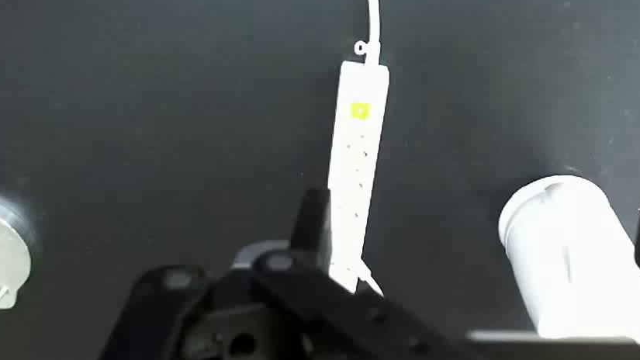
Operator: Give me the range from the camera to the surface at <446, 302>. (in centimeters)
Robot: Roughly 77.0 centimetres.
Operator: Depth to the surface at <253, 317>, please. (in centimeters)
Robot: Its depth is about 11.5 centimetres.
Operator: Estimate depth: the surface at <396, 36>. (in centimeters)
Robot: Somewhere near 57.9 centimetres.
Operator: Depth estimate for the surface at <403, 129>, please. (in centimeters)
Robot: The surface at <403, 129> sits about 63.6 centimetres away.
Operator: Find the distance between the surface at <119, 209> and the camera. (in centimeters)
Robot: It's 72.3 centimetres away.
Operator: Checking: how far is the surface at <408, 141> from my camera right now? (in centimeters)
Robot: Maybe 64.4 centimetres.
